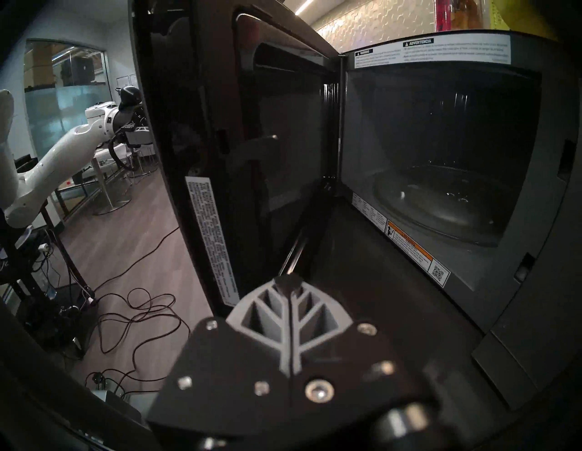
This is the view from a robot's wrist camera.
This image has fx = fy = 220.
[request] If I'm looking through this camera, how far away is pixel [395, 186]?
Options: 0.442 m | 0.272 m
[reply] 0.442 m
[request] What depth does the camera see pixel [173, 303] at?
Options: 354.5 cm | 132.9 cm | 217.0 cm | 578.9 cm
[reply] 132.9 cm
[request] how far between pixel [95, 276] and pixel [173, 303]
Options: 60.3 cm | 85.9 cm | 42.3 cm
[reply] 85.9 cm
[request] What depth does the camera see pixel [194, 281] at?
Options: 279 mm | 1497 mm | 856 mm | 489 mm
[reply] 1497 mm
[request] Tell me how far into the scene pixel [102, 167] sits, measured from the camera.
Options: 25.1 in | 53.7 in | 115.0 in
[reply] 115.0 in
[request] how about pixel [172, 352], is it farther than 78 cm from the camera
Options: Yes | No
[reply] Yes
